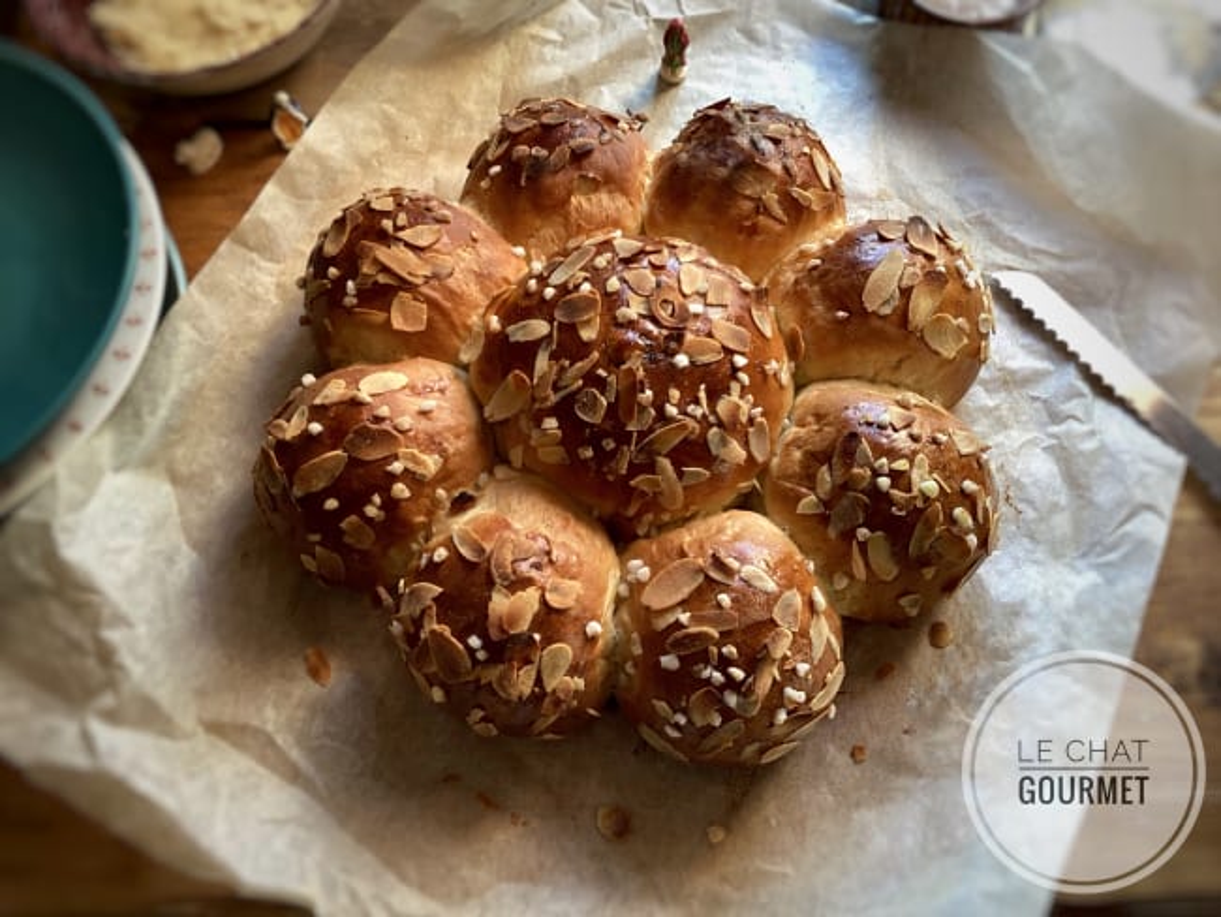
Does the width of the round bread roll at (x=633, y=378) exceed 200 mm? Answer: No.
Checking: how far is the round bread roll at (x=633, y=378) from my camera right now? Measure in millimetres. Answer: About 534 mm.
